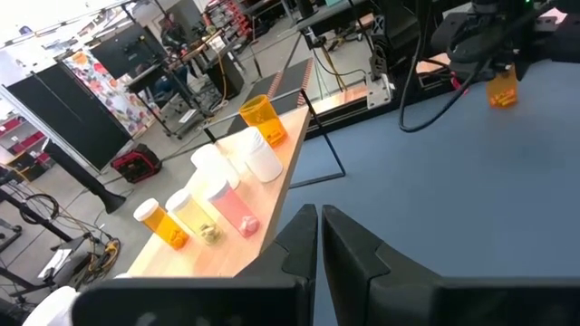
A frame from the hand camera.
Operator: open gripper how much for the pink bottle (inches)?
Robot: 0.9
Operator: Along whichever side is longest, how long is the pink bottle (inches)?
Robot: 2.6
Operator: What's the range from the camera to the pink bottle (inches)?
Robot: 10.4
